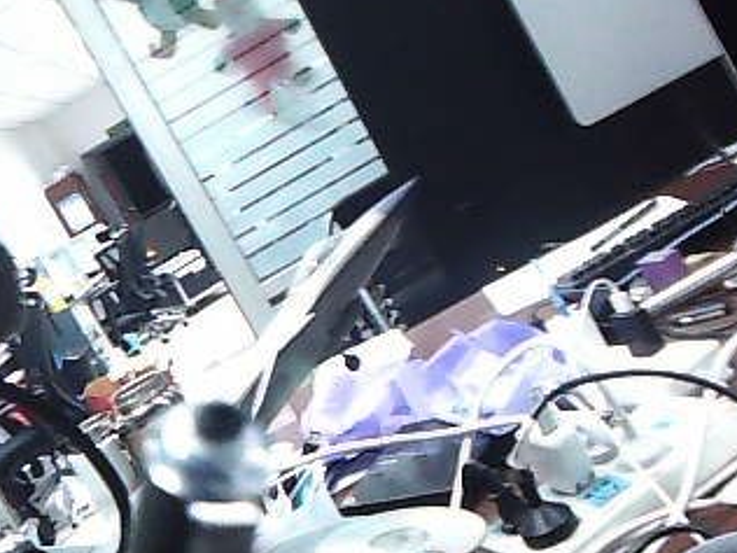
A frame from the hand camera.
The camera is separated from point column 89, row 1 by 2.92 m.
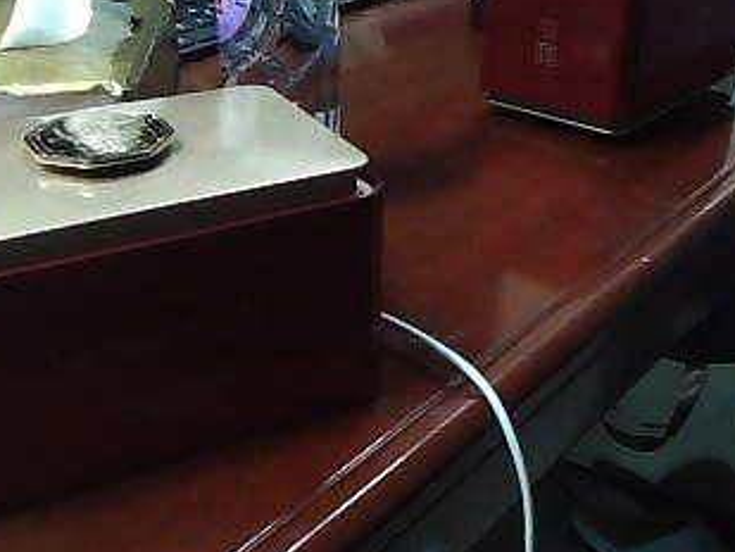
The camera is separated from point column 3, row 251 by 0.30 m.
